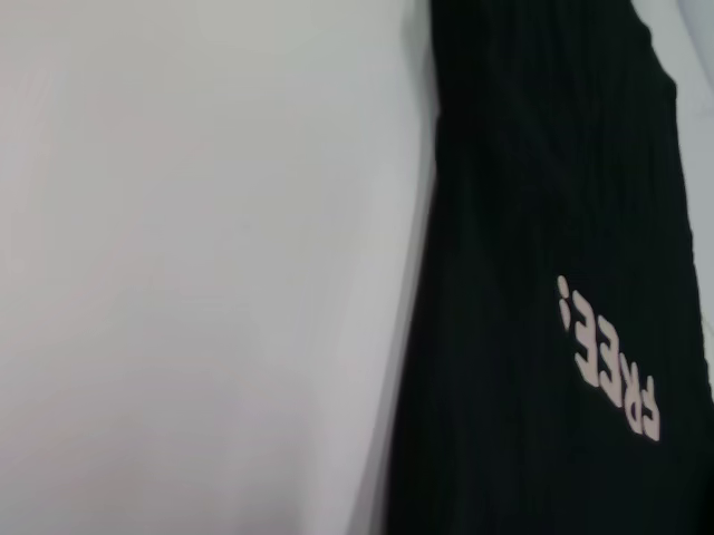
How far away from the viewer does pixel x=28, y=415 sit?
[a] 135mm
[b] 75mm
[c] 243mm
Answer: a
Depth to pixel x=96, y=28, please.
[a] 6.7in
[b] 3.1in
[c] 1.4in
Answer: a
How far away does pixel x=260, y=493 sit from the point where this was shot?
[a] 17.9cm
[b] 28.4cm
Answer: a
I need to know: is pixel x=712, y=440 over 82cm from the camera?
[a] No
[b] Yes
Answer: a
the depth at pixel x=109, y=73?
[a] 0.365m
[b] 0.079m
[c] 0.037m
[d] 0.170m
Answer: d
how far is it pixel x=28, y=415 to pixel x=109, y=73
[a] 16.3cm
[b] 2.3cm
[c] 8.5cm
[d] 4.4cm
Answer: c
